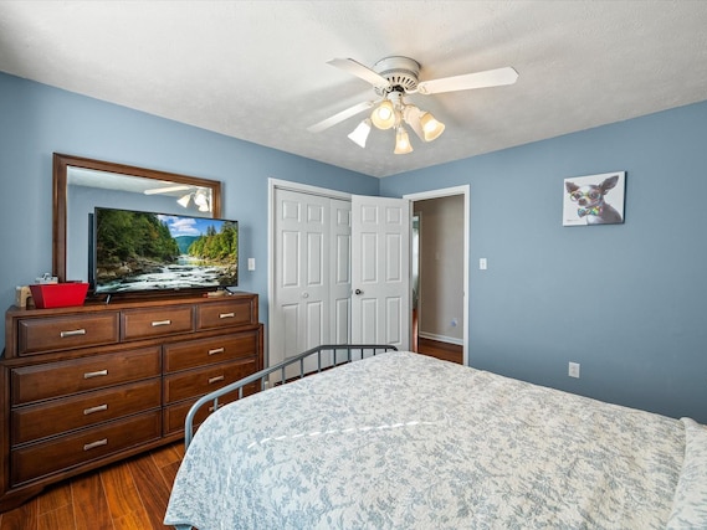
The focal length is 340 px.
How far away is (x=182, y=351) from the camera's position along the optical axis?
220 cm

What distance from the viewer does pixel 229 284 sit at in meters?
2.73

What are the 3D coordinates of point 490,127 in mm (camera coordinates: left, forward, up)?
(-1079, 2648, 1088)

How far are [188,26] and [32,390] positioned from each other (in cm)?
194

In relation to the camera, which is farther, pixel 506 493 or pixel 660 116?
pixel 660 116

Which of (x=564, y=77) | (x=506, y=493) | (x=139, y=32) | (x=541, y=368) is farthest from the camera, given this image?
(x=541, y=368)

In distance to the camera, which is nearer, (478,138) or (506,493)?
(506,493)

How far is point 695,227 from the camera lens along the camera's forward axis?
2283 mm

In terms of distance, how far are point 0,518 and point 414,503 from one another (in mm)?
2104

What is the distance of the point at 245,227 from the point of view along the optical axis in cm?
303

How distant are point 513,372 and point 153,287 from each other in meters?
3.10

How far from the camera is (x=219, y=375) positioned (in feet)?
7.80

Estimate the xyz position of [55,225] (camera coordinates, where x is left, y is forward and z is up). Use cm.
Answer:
(183, 208, 24)

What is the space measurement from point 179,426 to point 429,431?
179cm

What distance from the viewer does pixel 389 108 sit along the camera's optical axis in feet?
5.33

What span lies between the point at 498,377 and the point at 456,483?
3.18 feet

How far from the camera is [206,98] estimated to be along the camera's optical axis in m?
2.22

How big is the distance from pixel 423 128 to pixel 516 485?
157cm

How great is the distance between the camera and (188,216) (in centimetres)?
249

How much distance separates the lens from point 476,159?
11.1 ft

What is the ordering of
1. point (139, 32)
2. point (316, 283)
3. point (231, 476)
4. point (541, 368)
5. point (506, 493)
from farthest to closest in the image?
point (316, 283), point (541, 368), point (139, 32), point (231, 476), point (506, 493)

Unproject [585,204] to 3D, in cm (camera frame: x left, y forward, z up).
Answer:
(-189, 273, 50)
